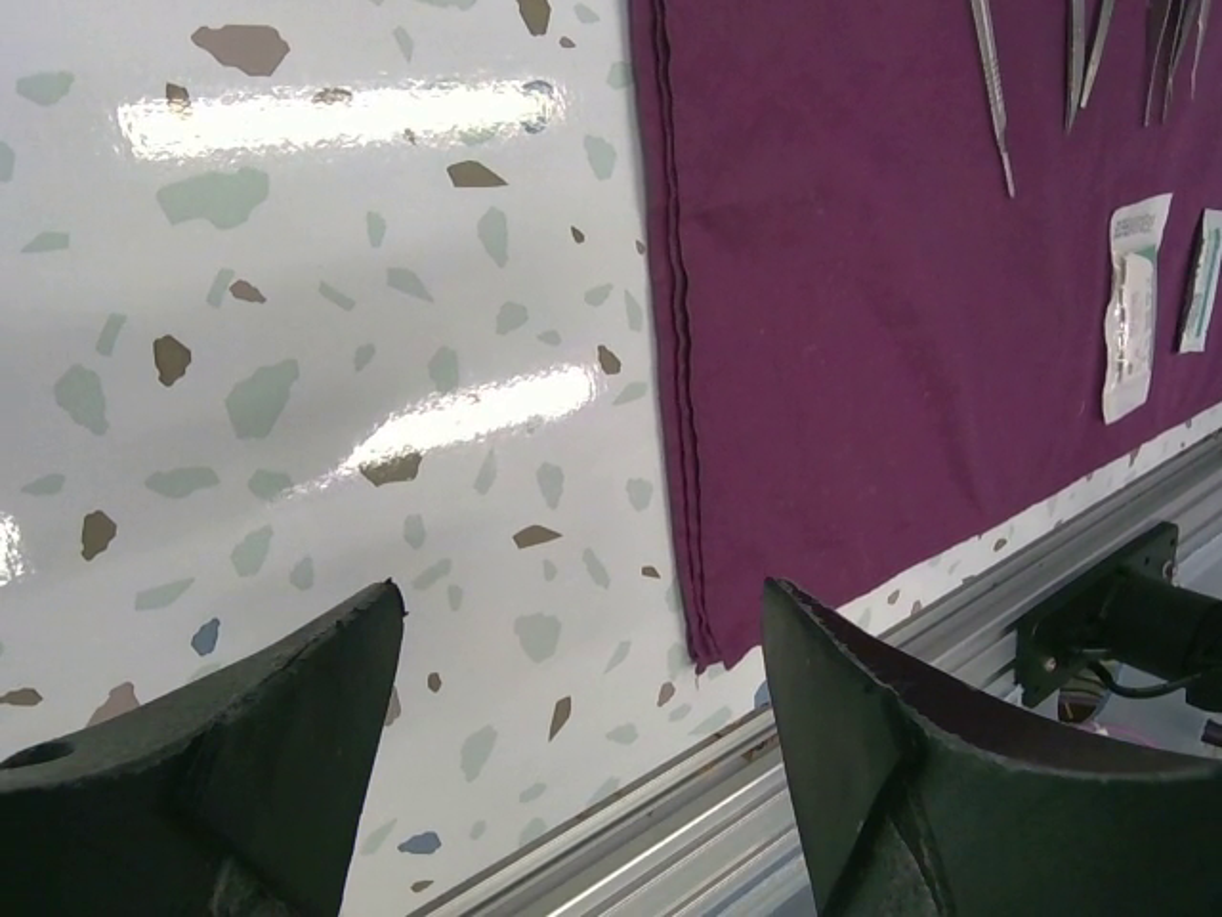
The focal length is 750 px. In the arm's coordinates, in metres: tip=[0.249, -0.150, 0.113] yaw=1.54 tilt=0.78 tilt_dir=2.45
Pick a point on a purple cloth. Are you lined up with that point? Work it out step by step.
Purple cloth: pixel (881, 325)
Spot straight below the gripper: (420, 471)
Error right in the image: about 0.207 m
Error up in the image: about 0.039 m
Image right, in the arm's axes = (cos(yaw), sin(yaw)) = (cos(1.54), sin(1.54)) = (0.031, 1.000)
Image up, in the arm's axes = (-sin(yaw), cos(yaw)) = (-1.000, 0.031)
Move = error right * image right + error up * image up = 0.207 * (0.031, 1.000) + 0.039 * (-1.000, 0.031) = (-0.033, 0.208) m
New position = tip + move = (0.249, -0.150) + (-0.033, 0.208) = (0.216, 0.058) m
Length of the move = sqrt((-0.033)^2 + 0.208^2) = 0.211 m
Lined up (within 0.02 m)? 0.211 >= 0.02, so no
